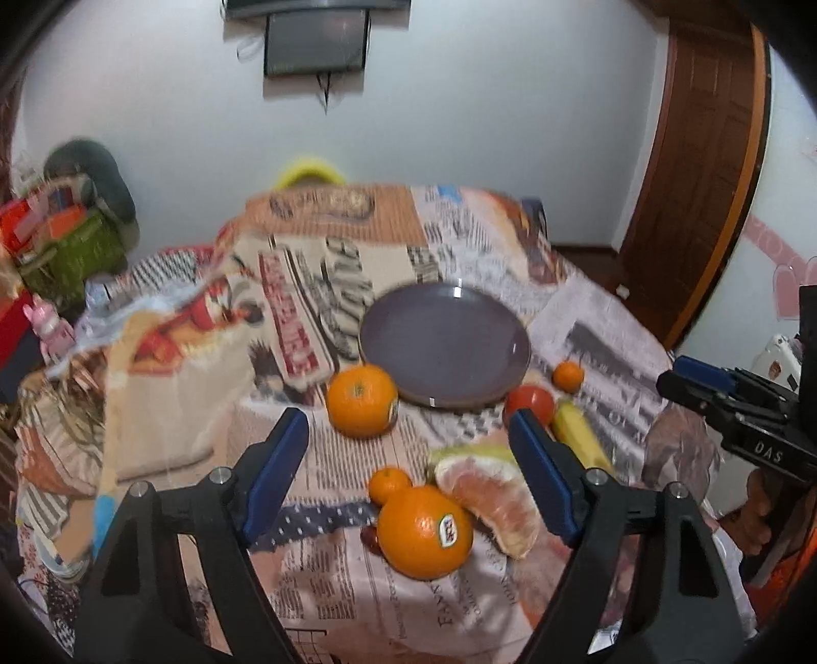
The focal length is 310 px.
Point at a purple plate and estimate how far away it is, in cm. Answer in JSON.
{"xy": [452, 347], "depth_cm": 35.5}
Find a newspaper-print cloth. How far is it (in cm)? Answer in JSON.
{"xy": [199, 381], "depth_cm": 26.4}
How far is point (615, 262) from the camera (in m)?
1.999
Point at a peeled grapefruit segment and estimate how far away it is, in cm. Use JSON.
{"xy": [483, 478], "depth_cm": 18.6}
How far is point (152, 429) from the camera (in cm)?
22.3
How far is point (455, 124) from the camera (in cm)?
120.0
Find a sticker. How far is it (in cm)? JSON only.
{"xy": [447, 524], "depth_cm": 15.8}
